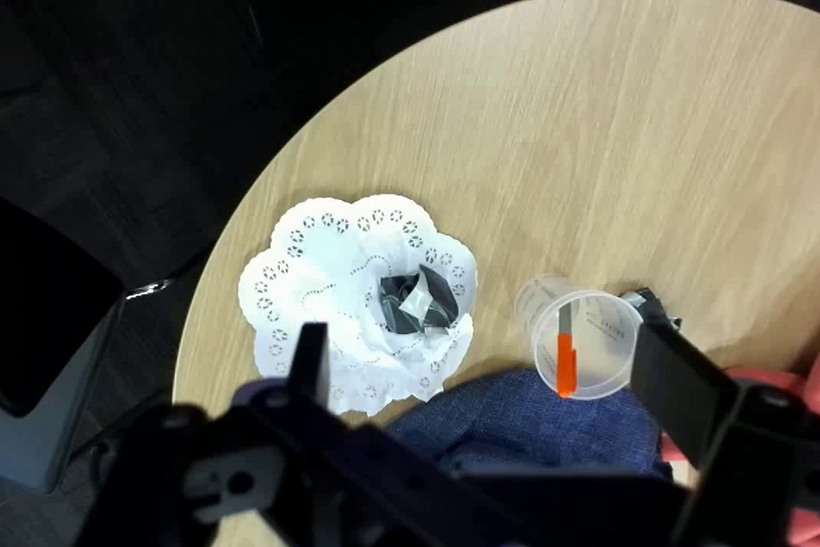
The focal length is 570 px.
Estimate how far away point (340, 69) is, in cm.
119.9
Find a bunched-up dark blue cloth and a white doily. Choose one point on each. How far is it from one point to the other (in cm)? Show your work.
Bunched-up dark blue cloth: pixel (497, 423), depth ≈ 58.2 cm
White doily: pixel (342, 244), depth ≈ 53.2 cm
Difference in the image plane ≈ 23.9 cm
Depth difference = 58.2 − 53.2 = 5.0 cm
Total distance = √(difference in the image plane² + depth difference²) = √(23.9² + 5.0²) = 24.4 cm
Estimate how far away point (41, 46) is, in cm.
117.1
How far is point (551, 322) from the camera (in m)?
0.524
